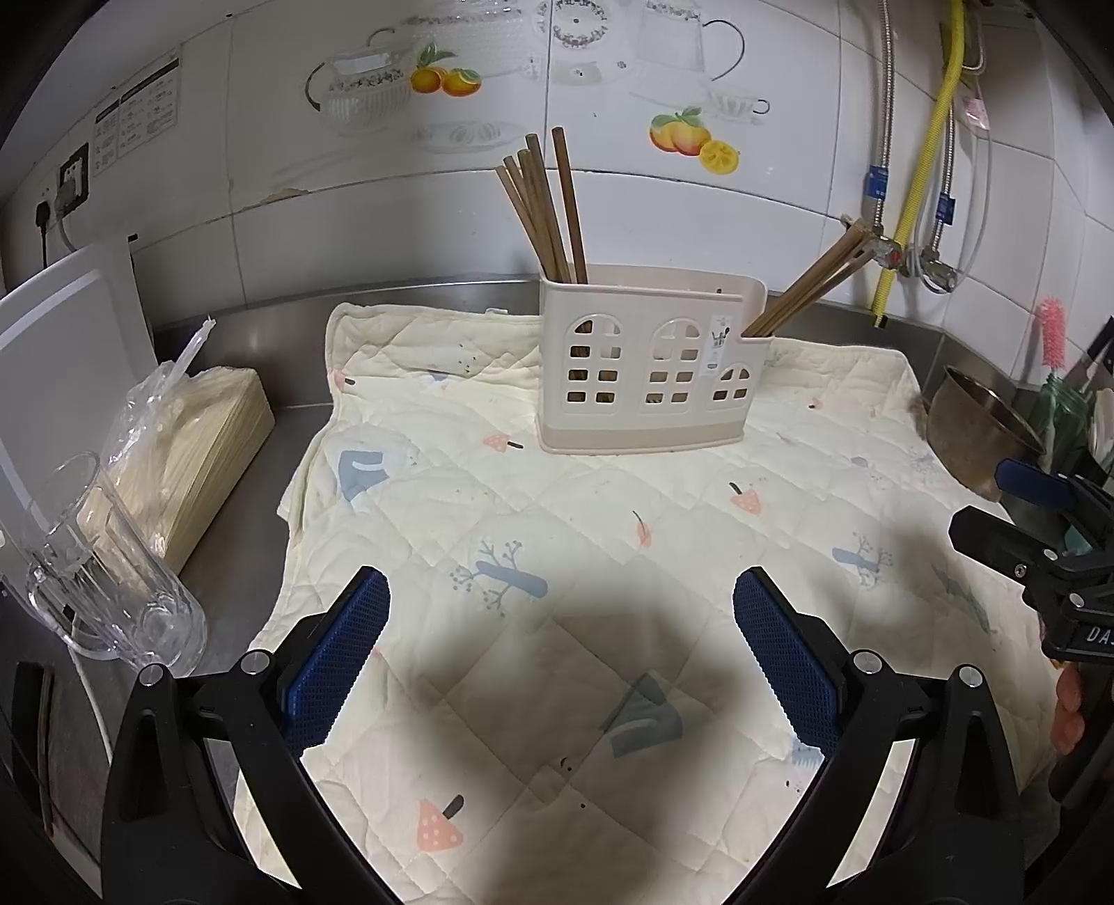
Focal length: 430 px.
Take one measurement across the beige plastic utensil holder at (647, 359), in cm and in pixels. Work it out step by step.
Actual size: about 15.6 cm
Edge pixels: (653, 451), (656, 267)
Apparent size = sqrt((656 - 653)^2 + (451 - 267)^2) = 184 px
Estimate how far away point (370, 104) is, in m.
0.27
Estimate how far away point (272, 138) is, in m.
0.26
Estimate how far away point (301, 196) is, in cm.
31.1
